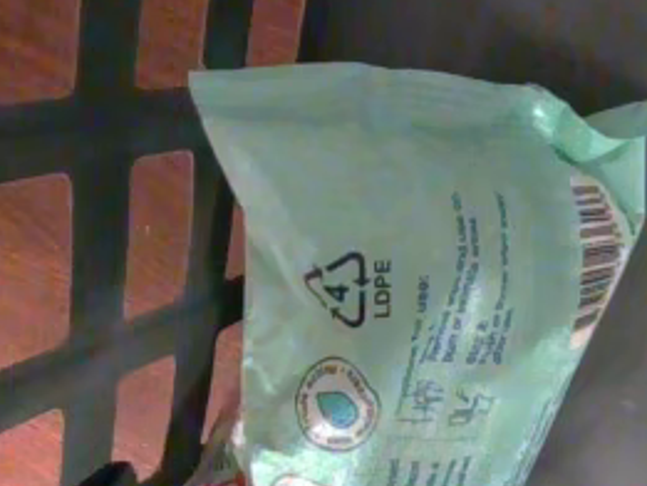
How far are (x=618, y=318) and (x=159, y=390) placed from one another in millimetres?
82

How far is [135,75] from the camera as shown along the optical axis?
11.2cm

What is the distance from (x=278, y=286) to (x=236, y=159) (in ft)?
0.056

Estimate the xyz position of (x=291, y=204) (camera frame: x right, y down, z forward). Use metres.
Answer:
(-0.004, -0.005, 0.100)

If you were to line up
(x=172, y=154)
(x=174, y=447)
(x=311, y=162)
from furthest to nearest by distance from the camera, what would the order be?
(x=174, y=447), (x=172, y=154), (x=311, y=162)

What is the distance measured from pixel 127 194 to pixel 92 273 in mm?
12

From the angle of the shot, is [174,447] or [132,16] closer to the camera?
[132,16]

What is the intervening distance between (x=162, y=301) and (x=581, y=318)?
2.61 inches

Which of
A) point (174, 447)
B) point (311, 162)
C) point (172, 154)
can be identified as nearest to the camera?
point (311, 162)

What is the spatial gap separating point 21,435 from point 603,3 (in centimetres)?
11.1

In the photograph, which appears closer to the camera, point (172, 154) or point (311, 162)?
point (311, 162)

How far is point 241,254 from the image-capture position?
5.67 inches

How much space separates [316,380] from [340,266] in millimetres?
16

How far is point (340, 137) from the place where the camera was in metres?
0.102

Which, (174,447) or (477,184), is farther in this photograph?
(174,447)

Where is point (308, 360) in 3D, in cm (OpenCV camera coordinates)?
(-0.2, 1.5, 10.5)

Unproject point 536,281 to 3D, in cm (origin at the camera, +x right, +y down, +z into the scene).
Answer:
(3.1, 0.6, 11.4)

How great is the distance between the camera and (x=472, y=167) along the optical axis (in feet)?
0.359

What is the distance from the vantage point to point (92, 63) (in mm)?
106

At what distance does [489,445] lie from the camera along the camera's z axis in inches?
4.79

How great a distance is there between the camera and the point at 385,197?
0.336ft

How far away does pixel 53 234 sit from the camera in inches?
4.35

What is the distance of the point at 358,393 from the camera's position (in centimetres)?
10.5
